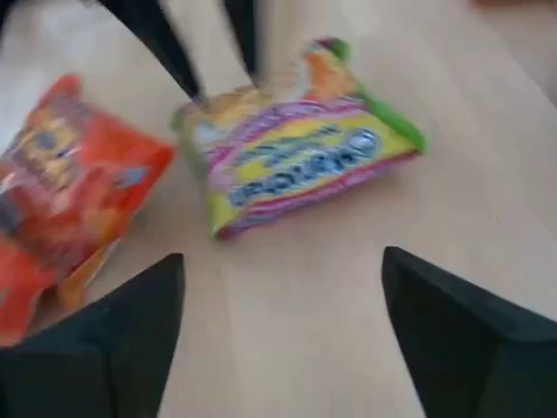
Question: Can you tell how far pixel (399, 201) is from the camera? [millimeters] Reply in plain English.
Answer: Approximately 236 millimetres.

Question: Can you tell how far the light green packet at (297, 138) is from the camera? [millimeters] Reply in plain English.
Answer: Approximately 237 millimetres.

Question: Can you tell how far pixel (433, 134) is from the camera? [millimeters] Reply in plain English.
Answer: Approximately 258 millimetres.

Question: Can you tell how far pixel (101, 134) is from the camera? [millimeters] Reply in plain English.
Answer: Approximately 224 millimetres.

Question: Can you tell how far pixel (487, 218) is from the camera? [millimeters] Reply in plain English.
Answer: Approximately 224 millimetres.

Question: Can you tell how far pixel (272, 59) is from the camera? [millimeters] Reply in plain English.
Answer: Approximately 316 millimetres.

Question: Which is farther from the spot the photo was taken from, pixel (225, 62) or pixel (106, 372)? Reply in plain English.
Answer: I'd go with pixel (225, 62).

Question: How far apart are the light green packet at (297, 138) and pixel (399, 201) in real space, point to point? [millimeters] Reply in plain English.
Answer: Around 73 millimetres.

